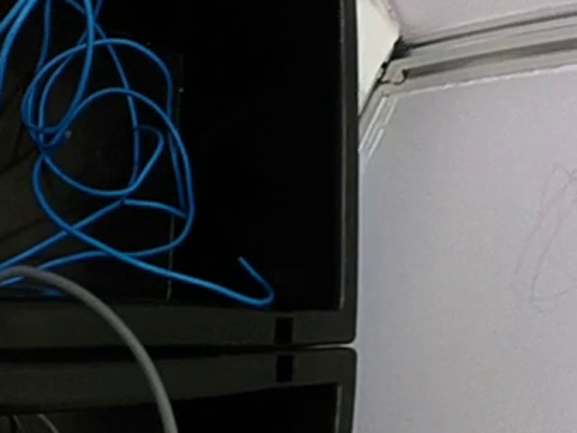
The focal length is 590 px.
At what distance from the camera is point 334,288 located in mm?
171

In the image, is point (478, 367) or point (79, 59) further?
point (478, 367)

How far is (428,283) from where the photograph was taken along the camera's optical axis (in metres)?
0.30

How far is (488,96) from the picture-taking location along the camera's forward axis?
38.6cm

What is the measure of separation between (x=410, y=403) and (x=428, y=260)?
85mm

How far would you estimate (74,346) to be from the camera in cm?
10.2

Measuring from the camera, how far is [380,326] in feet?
0.97

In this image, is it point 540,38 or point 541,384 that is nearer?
point 541,384

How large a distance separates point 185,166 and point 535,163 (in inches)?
8.20

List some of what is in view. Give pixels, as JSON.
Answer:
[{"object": "black cable", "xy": [173, 432]}, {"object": "blue cable", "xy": [33, 120]}]

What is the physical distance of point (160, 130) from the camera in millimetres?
216

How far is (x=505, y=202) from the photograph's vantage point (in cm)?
31.2

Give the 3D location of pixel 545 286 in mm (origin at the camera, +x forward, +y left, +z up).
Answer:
(260, -122, -30)

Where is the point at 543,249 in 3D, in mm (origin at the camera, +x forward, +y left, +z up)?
(276, -127, -13)

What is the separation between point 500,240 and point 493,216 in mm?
19

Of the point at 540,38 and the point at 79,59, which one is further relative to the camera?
the point at 540,38

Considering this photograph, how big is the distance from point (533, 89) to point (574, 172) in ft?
0.29

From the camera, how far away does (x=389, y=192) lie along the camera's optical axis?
37.1 centimetres
